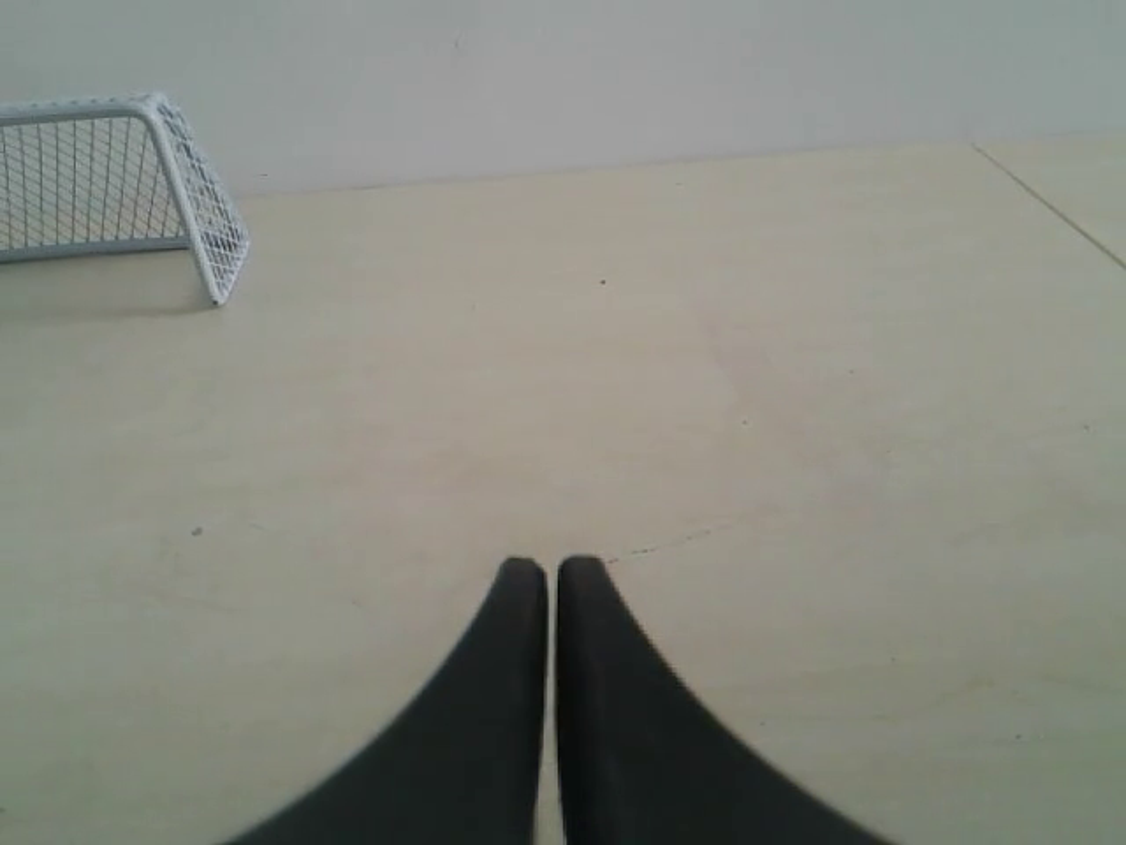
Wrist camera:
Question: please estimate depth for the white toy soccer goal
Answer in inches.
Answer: 24.1 inches

